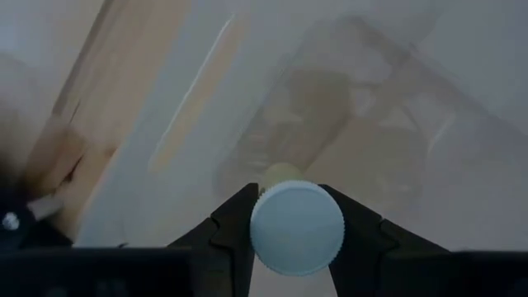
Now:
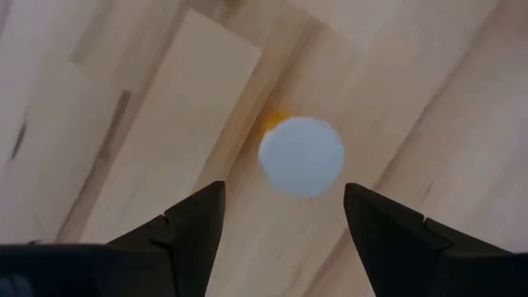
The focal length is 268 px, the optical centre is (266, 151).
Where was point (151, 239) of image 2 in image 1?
on the gripper
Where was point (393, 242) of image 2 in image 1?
on the gripper
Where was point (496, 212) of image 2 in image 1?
out of view
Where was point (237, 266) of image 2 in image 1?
out of view
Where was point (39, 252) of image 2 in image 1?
on the gripper
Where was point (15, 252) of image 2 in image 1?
on the gripper
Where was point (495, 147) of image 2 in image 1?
out of view
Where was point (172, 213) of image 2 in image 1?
on the gripper
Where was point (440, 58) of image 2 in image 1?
out of view
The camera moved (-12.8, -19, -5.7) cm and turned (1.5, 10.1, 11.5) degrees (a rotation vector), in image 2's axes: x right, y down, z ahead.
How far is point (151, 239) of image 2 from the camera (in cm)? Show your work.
Same point in image 1: it moves with the camera, so can't triangulate
Depth: about 6.1 cm
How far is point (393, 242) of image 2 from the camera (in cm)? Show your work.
Same point in image 1: it moves with the camera, so can't triangulate
Depth: about 7.4 cm
